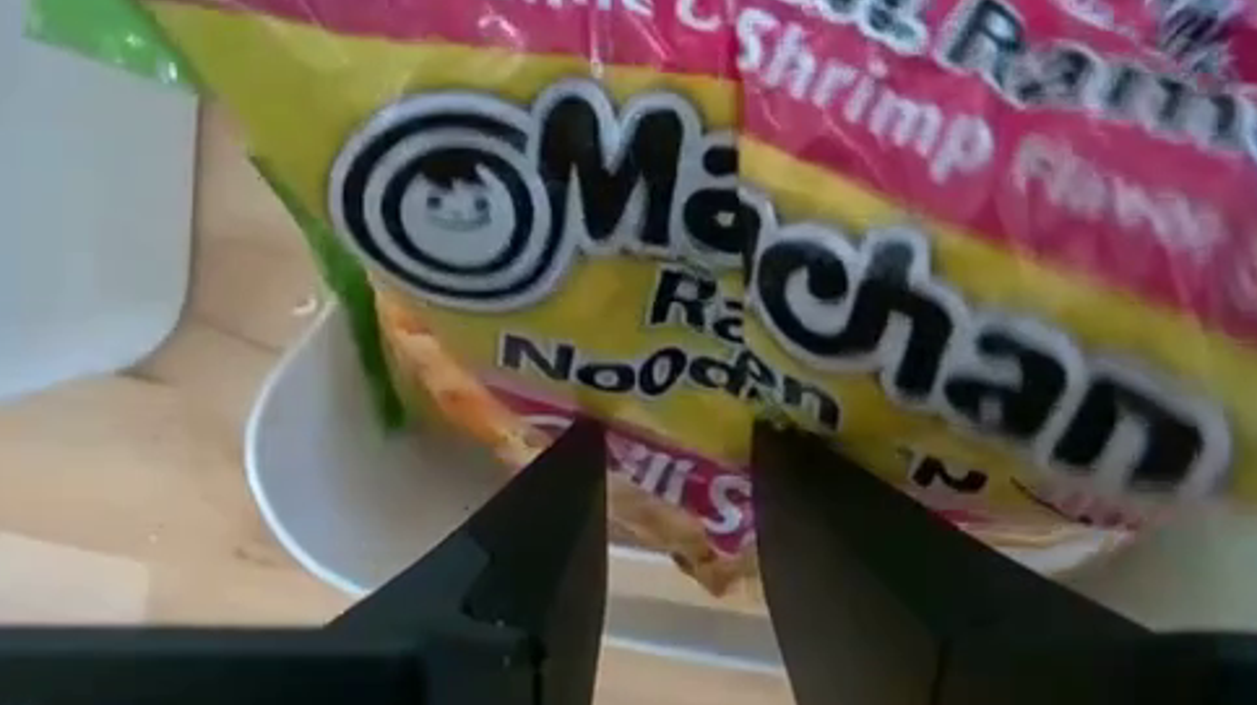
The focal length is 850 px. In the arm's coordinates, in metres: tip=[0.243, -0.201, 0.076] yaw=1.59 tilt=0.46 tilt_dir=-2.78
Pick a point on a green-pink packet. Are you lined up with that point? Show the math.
Green-pink packet: at (805, 365)
Going straight down, the gripper lands at: (689, 461)
Error right in the picture ~ 0.013 m
Error up in the picture ~ 0.012 m
Picture right, in the arm's axes = (cos(yaw), sin(yaw)) = (cos(1.59), sin(1.59)) = (-0.019, 1.000)
Picture up, in the arm's axes = (-sin(yaw), cos(yaw)) = (-1.000, -0.019)
Move = error right * picture right + error up * picture up = 0.013 * (-0.019, 1.000) + 0.012 * (-1.000, -0.019) = (-0.012, 0.013) m
New position = tip + move = (0.243, -0.201) + (-0.012, 0.013) = (0.231, -0.188) m
Distance to move = sqrt((-0.012)**2 + 0.013**2) = 0.018 m
Lined up (within 0.02 m)? 0.018 < 0.02, so yes
